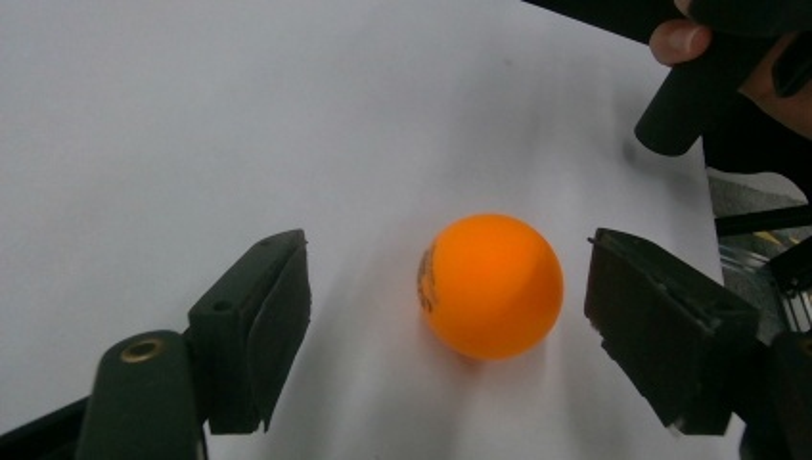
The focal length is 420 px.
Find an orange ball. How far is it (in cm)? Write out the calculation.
Location: (489, 278)
Edges: (418, 287), (562, 287)
Span in pixels = 562 - 418 = 144 px
Actual span ≈ 3.7 cm
Depth = focal length * actual span / span in pixels = 420 * 3.7 / 144 = 10.8 cm
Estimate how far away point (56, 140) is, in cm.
14.5
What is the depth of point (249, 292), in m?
0.068
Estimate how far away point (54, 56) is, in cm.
17.1
